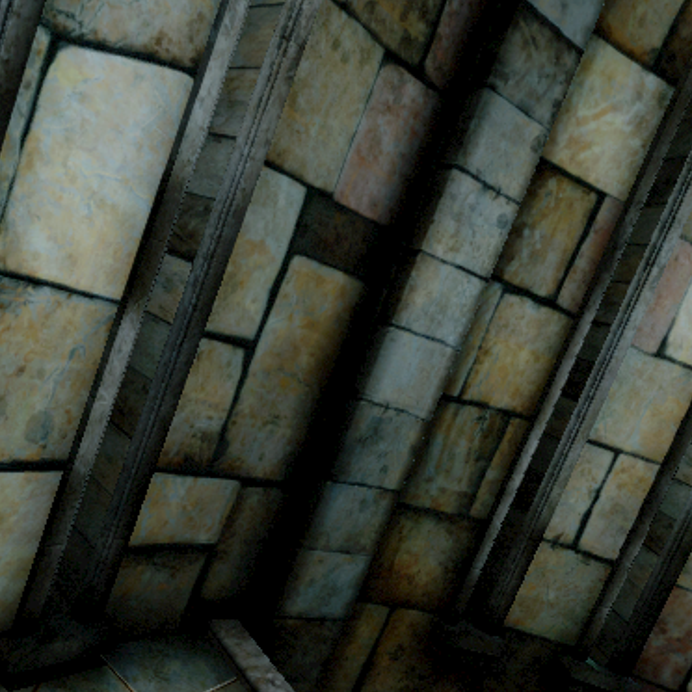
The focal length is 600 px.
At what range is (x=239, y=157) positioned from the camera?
82.5 inches

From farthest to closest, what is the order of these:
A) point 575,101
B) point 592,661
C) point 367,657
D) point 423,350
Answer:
1. point 592,661
2. point 367,657
3. point 575,101
4. point 423,350

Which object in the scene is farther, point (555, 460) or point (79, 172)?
point (555, 460)

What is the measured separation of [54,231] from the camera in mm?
1636

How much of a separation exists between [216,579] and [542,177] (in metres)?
2.54

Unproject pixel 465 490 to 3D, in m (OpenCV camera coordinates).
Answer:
(0.64, 0.81, 3.48)

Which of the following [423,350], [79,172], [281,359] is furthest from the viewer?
[423,350]

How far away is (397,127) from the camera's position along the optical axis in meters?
2.62

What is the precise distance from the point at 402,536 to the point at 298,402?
3.77 feet

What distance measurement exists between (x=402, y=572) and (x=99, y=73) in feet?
9.54

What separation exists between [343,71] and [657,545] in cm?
339

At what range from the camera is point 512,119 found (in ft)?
9.32

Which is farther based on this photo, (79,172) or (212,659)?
(212,659)

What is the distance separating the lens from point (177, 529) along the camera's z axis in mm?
2444

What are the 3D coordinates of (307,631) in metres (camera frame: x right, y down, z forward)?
(-0.21, 1.45, 2.99)

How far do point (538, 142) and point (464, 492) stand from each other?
6.07ft

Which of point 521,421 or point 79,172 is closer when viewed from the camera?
point 79,172

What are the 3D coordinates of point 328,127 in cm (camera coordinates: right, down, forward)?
(-9, -85, 237)

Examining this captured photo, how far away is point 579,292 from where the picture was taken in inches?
138

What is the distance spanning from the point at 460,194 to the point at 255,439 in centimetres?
142

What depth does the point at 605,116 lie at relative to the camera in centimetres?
331

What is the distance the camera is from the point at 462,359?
10.7 feet

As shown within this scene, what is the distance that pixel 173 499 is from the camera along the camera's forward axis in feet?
7.80
